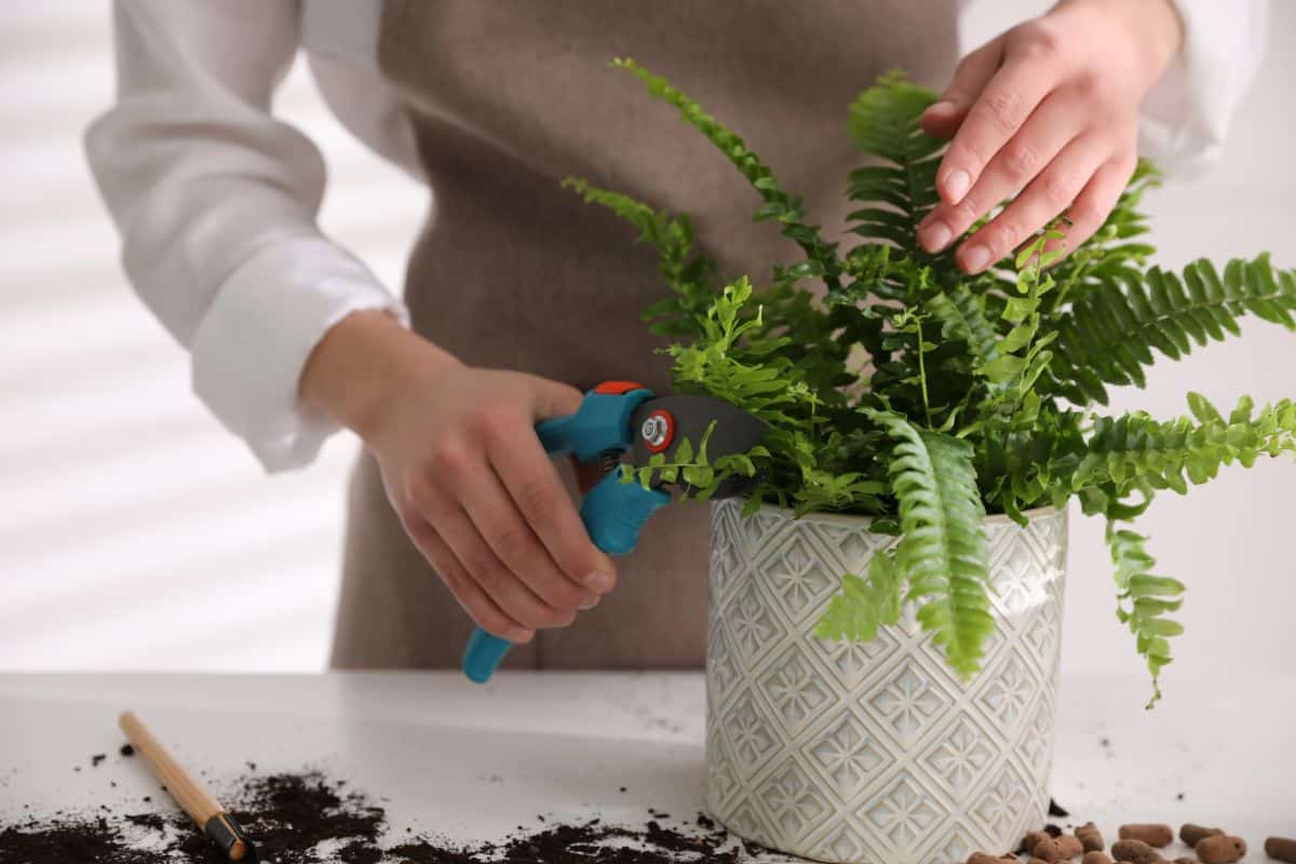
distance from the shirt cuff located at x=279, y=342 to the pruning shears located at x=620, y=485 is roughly 24.1 centimeters
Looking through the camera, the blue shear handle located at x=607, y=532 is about 95.5 centimeters away.
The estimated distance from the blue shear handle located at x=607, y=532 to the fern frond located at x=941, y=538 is 21.1 centimeters.
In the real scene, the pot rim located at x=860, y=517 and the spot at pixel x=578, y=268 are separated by 36.0 centimeters, point to point.
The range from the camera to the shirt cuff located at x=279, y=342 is 107.6 centimeters.
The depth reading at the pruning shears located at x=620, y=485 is 93.8 centimeters.
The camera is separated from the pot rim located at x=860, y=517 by 87.6 centimeters.
